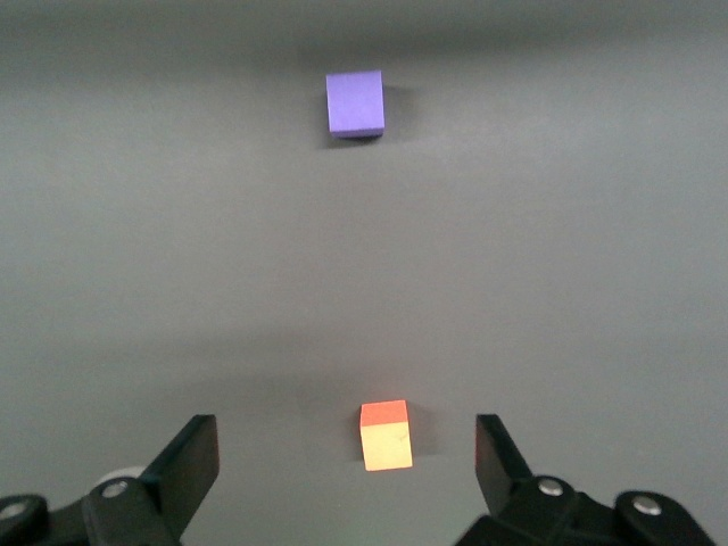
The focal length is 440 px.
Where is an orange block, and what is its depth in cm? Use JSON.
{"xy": [387, 436], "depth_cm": 54.9}
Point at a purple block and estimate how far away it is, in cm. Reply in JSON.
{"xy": [356, 105], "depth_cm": 48.2}
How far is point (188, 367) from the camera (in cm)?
60.1
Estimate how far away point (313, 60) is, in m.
0.529
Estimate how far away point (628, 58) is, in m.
0.520
